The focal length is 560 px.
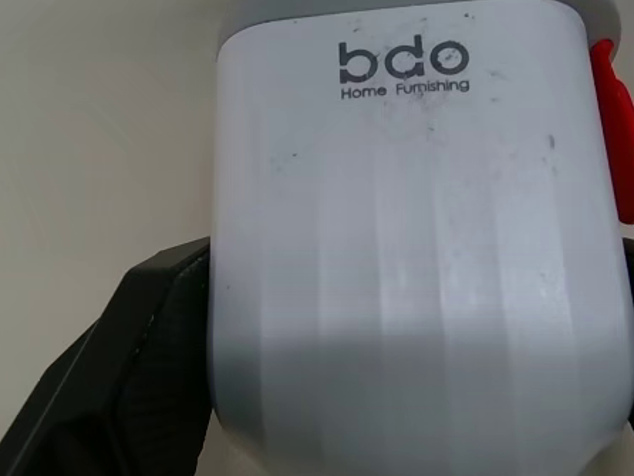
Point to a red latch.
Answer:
[617,135]

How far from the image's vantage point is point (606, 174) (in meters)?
0.078

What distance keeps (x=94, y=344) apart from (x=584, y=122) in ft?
0.237

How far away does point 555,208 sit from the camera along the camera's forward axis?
0.237 ft

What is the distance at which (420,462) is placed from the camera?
0.068 meters

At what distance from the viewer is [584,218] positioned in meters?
0.072

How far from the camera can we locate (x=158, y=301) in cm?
7.5

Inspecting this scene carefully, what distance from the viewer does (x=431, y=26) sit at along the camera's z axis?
82 millimetres

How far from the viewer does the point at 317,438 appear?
71mm

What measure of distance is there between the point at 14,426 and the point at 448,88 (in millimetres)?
68

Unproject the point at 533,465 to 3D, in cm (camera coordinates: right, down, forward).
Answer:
(2.7, 2.8, 6.8)

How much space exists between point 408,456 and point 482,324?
1.8cm

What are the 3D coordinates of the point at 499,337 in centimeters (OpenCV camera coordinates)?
(2.2, 1.2, 6.7)

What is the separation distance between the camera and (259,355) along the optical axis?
7.3 centimetres

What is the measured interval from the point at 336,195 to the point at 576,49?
0.146 feet
